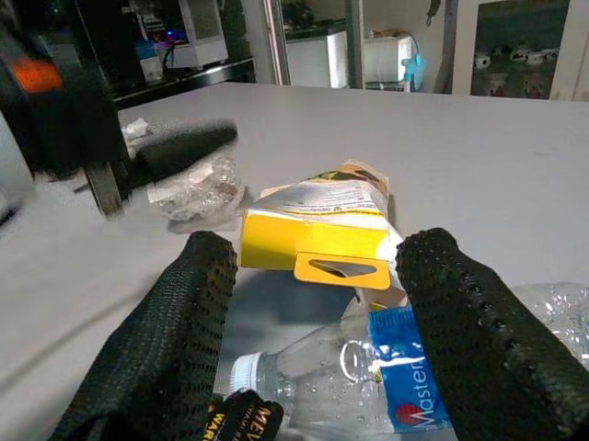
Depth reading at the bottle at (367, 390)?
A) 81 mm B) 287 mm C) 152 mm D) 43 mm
C
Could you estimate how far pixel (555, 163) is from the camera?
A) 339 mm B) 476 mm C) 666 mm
A
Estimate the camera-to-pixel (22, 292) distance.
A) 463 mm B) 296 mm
B
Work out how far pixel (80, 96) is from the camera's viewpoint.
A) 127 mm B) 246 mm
A
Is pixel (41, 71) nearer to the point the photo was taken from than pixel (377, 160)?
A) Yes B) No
A
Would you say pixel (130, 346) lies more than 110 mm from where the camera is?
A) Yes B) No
B
